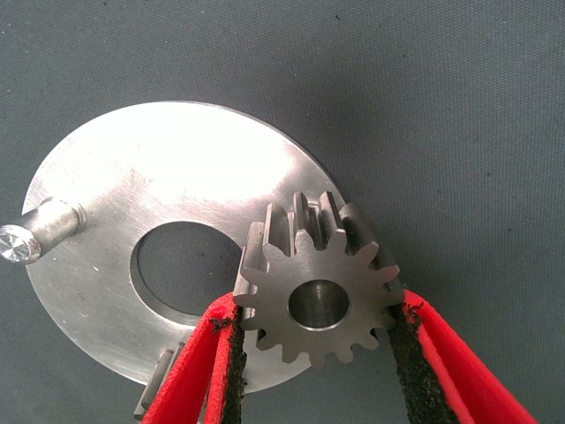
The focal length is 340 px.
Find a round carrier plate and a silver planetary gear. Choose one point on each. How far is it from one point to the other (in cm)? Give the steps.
Round carrier plate: at (150, 165), depth ~ 11.9 cm
Silver planetary gear: at (316, 289), depth ~ 9.0 cm
Offset across the image ~ 6.7 cm
Depth offset = 11.9 - 9.0 = 2.9 cm
Total distance = sqrt(offset across the image**2 + depth offset**2) = sqrt(6.7**2 + 2.9**2) = 7.3 cm
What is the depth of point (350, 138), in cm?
12.2
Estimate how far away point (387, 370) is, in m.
0.17
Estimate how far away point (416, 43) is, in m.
0.11
